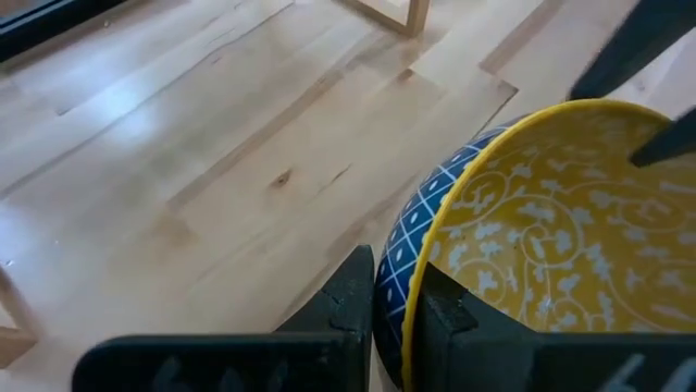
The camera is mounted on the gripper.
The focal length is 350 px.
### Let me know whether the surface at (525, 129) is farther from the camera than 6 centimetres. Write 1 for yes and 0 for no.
1

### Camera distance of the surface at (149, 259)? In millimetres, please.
226 millimetres

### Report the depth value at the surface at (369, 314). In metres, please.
0.068 metres

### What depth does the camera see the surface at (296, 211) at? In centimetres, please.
24.4 centimetres

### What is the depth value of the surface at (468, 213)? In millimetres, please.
123 millimetres

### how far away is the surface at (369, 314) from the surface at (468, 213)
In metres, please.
0.068 metres

